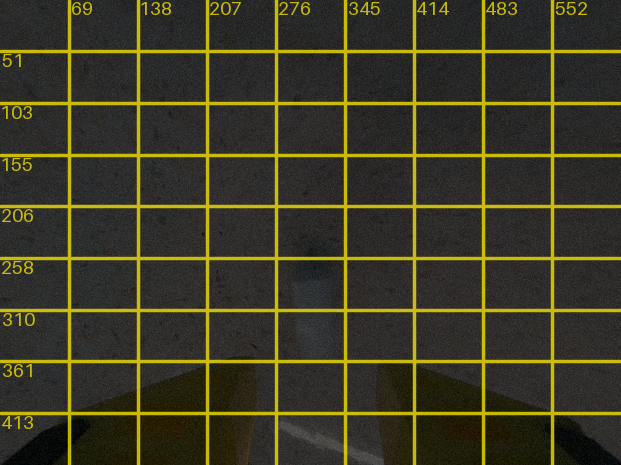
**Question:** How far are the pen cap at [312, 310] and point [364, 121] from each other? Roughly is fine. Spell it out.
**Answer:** eight centimetres

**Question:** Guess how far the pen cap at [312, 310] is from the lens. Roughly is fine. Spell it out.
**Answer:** sixteen centimetres

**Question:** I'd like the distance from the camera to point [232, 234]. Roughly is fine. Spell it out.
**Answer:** sixteen centimetres

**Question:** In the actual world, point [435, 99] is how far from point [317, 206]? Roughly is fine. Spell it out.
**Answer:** six centimetres

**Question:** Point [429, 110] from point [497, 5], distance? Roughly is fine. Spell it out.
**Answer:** four centimetres

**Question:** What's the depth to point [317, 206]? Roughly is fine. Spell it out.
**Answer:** sixteen centimetres

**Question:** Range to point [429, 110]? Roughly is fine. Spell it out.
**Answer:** fifteen centimetres

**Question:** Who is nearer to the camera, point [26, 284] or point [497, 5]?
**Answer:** point [497, 5]

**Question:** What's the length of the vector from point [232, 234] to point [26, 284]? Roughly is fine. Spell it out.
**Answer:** nine centimetres

